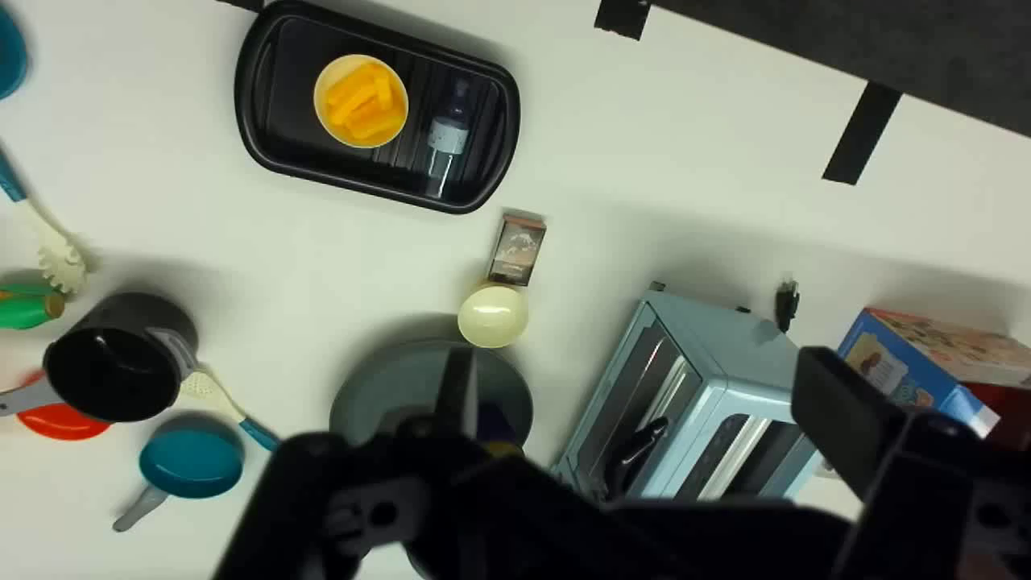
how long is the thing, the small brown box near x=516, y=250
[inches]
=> The overall length of the small brown box near x=516, y=250 works out to 3.4 inches.
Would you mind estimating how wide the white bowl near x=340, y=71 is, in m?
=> The breadth of the white bowl near x=340, y=71 is about 0.085 metres.
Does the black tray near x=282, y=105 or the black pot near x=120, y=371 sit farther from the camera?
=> Between the black tray near x=282, y=105 and the black pot near x=120, y=371, the greater distance from the camera belongs to the black pot.
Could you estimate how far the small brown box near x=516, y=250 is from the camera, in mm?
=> The depth of the small brown box near x=516, y=250 is 657 millimetres.
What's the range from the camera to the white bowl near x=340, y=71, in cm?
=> In this image, the depth of the white bowl near x=340, y=71 is roughly 53.1 centimetres.
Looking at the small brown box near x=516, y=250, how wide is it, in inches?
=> The true width of the small brown box near x=516, y=250 is 1.9 inches.
